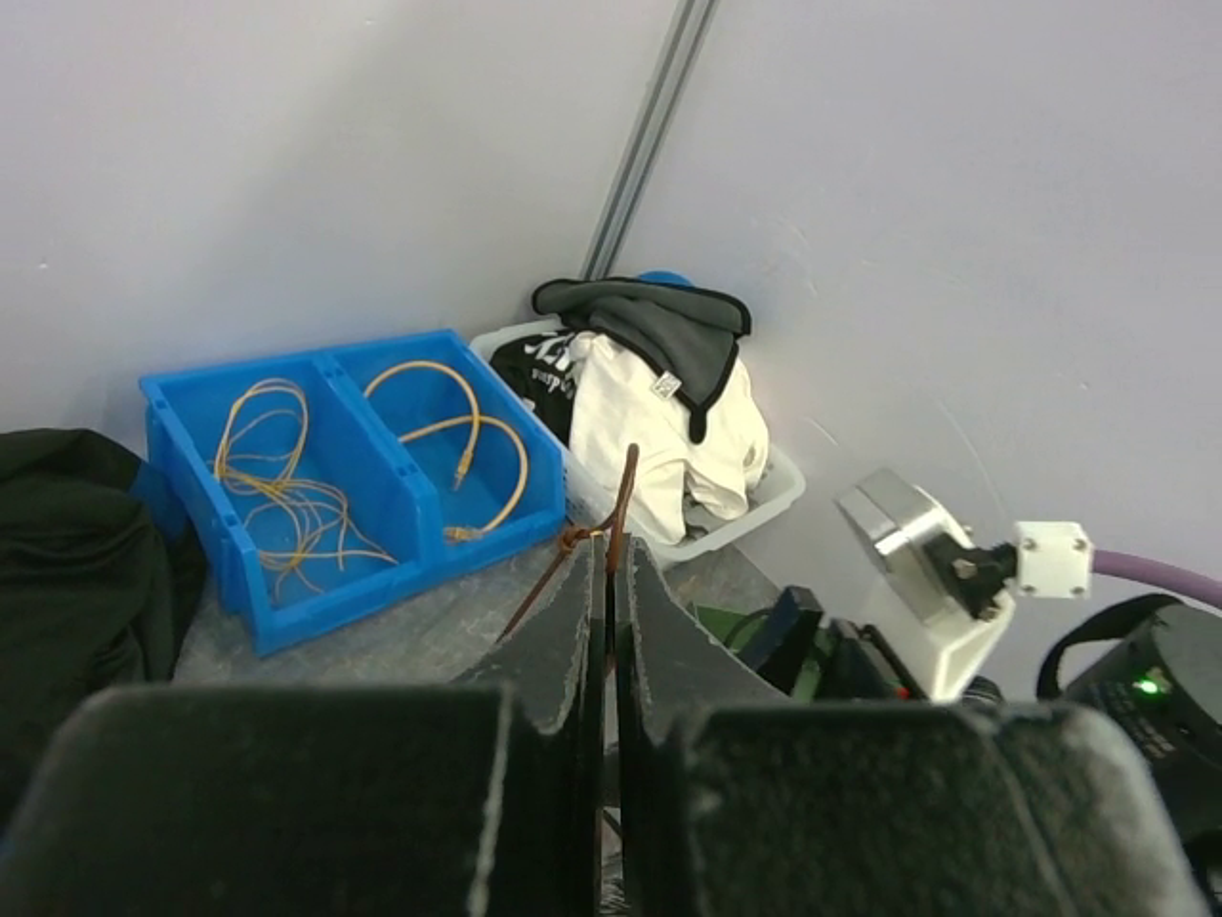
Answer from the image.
Does the blue bin at (405, 501) fit in 0.2m of space side to side? Answer in JSON.
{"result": false}

Which is the far one, the white basket or the blue bin at (405, 501)? Answer in JSON.
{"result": "white basket"}

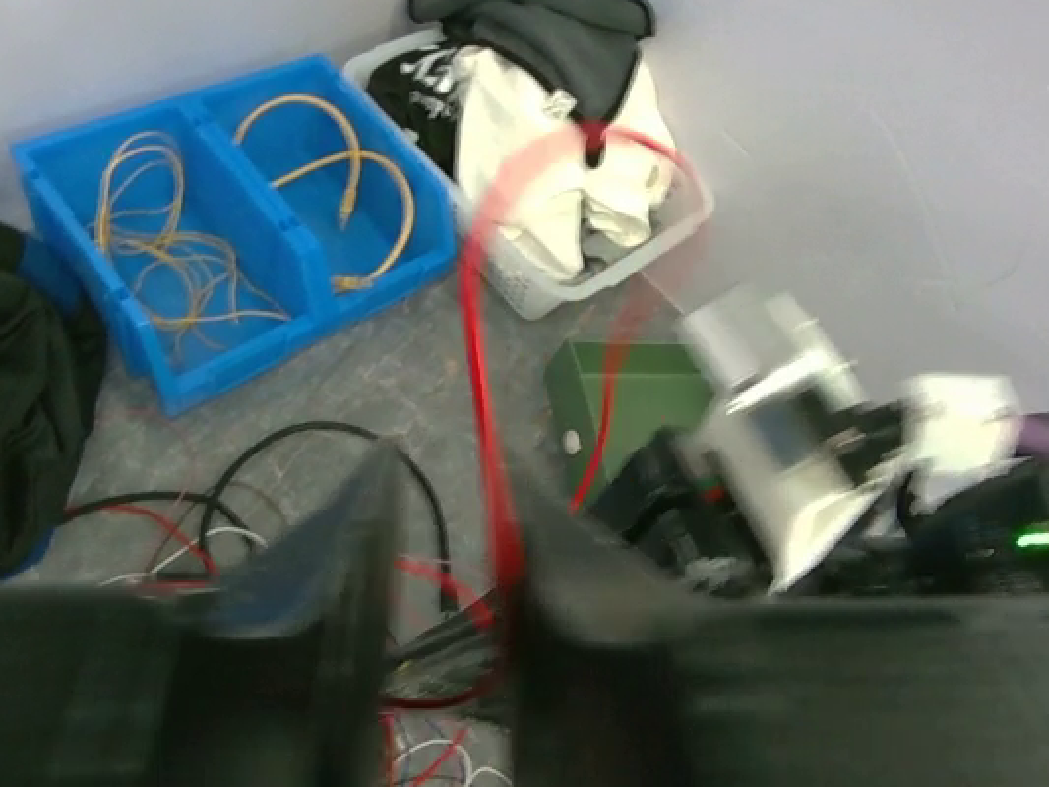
Which is the far one, the green tray or the blue bin at (286, 235)? Answer in JSON.
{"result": "green tray"}

